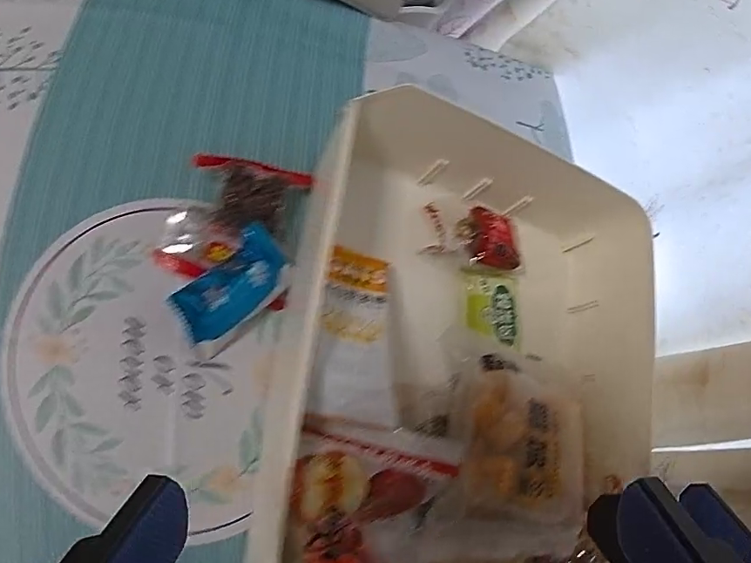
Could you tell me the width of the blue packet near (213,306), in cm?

I'd put it at 3.7 centimeters.

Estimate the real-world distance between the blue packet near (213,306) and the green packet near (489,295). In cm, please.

About 19.4 centimeters.

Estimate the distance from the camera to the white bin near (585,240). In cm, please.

The white bin near (585,240) sits about 42.5 centimeters away.

